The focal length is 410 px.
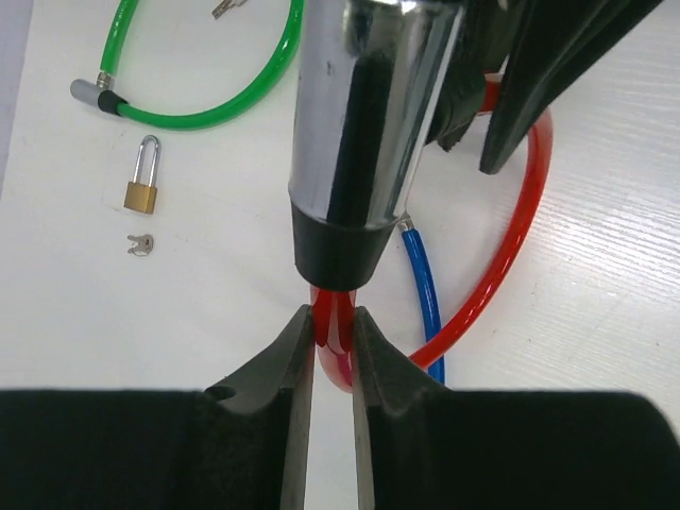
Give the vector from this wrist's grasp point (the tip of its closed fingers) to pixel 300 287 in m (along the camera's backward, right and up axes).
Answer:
(-0.190, -0.031, -0.003)

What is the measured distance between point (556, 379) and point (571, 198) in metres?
0.12

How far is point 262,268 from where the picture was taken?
35.3 centimetres

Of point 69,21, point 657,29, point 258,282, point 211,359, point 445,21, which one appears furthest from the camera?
point 69,21

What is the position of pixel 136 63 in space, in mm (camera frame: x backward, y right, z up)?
(-397, -200, 192)

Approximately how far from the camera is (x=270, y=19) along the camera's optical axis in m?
0.34

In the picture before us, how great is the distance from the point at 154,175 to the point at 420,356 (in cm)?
29.5

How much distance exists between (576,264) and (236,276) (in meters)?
0.26

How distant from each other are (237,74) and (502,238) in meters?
0.26

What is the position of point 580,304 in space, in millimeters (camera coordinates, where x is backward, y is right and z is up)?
(-263, 153, -28)

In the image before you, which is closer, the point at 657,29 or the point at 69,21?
the point at 657,29

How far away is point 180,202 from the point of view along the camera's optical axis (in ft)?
1.26

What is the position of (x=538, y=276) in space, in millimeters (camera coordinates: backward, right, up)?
(-272, 129, -11)

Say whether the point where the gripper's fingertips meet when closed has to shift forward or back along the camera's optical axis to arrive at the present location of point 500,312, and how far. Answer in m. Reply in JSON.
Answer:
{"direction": "forward", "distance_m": 0.132}

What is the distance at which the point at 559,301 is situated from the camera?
0.878 ft

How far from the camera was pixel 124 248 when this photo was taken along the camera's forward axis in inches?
16.32

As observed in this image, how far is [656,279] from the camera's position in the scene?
24.7 cm

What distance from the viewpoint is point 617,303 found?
0.26m

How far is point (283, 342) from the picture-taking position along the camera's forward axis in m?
0.10

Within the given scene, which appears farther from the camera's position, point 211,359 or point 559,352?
point 211,359

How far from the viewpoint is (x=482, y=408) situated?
3.4 cm

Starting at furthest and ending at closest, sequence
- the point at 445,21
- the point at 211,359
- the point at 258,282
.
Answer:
the point at 211,359, the point at 258,282, the point at 445,21

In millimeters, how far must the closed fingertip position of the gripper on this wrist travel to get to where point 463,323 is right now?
157

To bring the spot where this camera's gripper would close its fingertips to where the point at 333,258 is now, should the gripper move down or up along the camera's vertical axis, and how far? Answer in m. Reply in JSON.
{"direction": "up", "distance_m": 0.019}

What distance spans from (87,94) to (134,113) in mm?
55

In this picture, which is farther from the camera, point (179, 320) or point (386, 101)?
point (179, 320)

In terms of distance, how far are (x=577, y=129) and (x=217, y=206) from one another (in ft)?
0.93
